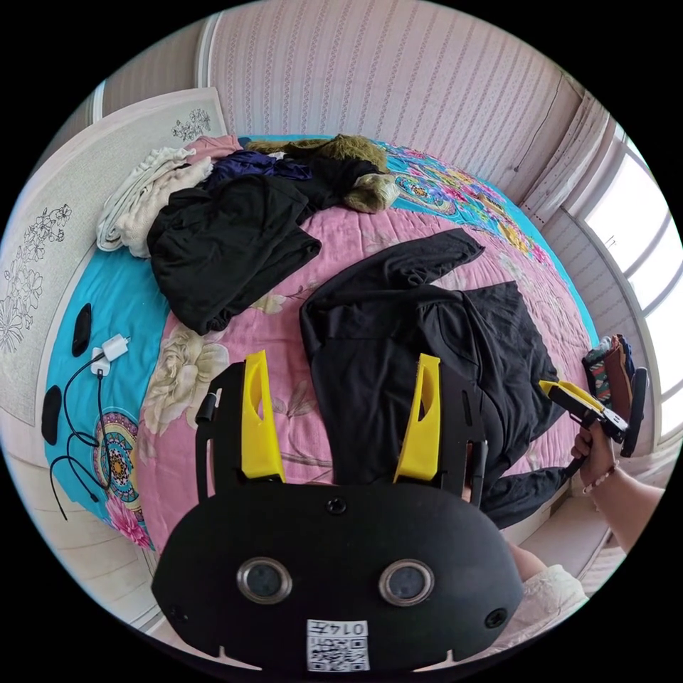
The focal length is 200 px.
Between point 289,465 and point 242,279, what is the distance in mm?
296

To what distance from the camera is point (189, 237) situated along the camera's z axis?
0.286m

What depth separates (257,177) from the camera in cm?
30.9

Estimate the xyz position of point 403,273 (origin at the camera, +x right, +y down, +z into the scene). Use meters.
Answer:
(0.114, -0.143, 0.359)

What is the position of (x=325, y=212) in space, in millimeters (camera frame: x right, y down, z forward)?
(-48, -360, 460)

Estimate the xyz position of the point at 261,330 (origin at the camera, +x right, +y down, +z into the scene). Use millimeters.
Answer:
(-132, -28, 305)

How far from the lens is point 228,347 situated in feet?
0.938

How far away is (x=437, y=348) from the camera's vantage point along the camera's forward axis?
0.323 m

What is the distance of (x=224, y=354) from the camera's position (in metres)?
0.279

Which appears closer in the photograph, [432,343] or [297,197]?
[432,343]

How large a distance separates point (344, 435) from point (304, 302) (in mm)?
204

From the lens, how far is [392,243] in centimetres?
43.7

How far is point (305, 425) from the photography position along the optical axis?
252 mm

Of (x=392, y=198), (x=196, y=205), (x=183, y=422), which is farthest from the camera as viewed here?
(x=392, y=198)

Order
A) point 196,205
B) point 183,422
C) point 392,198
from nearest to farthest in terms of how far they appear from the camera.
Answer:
point 183,422 < point 196,205 < point 392,198

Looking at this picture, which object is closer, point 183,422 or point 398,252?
point 183,422

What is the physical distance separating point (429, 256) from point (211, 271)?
0.463 metres

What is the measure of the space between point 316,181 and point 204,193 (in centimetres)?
30.0

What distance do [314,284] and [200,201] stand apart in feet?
1.120

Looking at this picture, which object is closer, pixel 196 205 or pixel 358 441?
pixel 358 441

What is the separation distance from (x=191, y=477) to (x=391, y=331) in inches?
14.82

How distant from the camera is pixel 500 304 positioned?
0.434m

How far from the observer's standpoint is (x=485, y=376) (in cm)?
32.9
